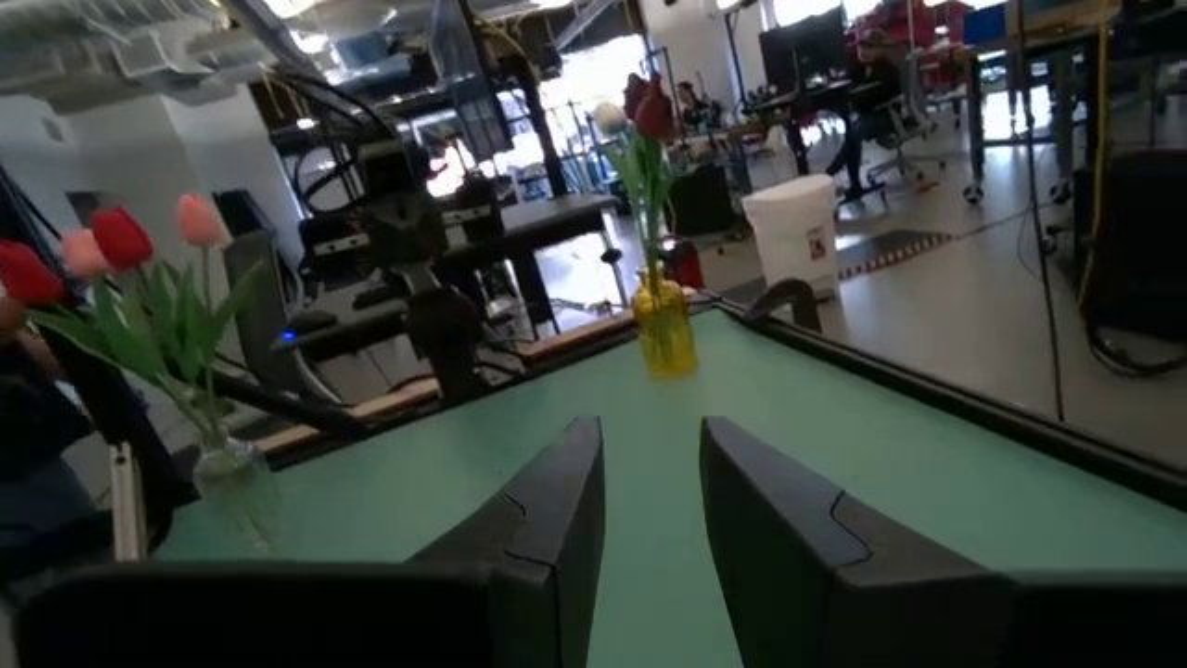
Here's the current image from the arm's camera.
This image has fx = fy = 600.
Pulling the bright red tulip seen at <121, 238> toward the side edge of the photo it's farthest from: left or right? right
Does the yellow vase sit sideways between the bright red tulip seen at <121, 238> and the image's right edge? yes
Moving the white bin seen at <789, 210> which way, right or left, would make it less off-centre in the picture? left
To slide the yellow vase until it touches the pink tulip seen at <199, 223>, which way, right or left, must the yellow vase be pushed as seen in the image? left
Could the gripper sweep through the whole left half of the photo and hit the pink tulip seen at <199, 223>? yes
